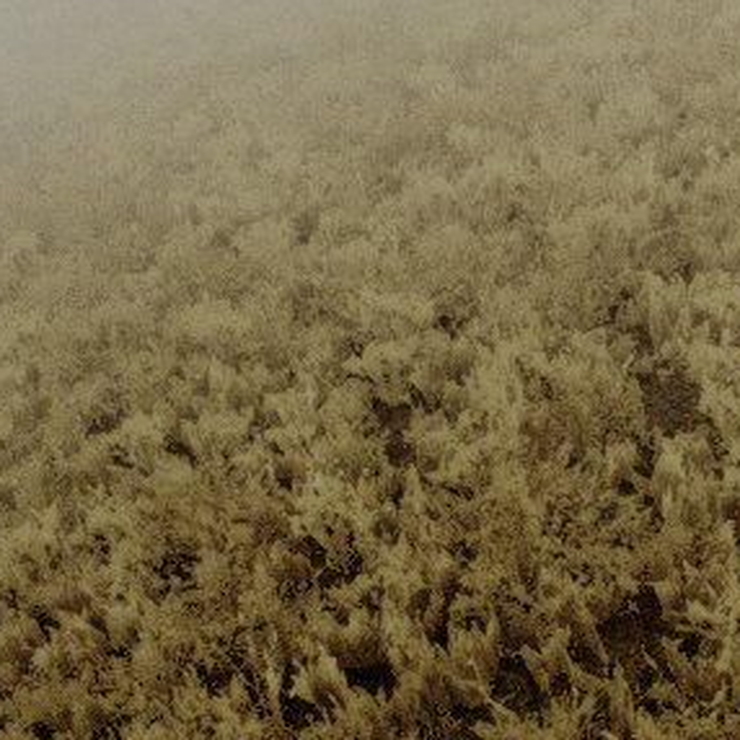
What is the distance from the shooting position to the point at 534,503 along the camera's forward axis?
376 centimetres

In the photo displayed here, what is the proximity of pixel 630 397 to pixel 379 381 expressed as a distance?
1.50 m

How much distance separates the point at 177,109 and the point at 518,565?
1018 cm

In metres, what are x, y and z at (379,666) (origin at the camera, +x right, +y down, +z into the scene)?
(0.02, 1.42, 4.00)

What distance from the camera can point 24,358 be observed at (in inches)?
271

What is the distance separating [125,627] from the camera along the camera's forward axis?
4135 millimetres

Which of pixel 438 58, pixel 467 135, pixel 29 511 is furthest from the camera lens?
pixel 438 58

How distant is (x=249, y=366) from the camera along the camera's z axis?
616 centimetres

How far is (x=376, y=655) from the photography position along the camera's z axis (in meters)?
4.00

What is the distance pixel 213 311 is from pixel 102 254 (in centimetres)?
215

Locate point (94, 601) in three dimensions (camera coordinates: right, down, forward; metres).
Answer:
(-1.59, 1.33, 4.48)

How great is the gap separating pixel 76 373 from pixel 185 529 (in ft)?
9.60

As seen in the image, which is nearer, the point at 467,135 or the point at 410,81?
the point at 467,135

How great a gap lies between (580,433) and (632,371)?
2.50 ft

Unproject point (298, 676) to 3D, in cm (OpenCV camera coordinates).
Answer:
(-37, 150, 399)

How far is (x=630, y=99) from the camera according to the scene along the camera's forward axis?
8.20 m

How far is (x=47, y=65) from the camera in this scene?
21146 mm

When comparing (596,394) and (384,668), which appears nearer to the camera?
(384,668)

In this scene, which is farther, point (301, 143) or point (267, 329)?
point (301, 143)

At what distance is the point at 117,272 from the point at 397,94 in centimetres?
397

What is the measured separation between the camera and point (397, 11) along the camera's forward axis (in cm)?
1407

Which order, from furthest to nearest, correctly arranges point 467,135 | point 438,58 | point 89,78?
point 89,78 > point 438,58 > point 467,135

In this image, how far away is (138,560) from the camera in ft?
14.7
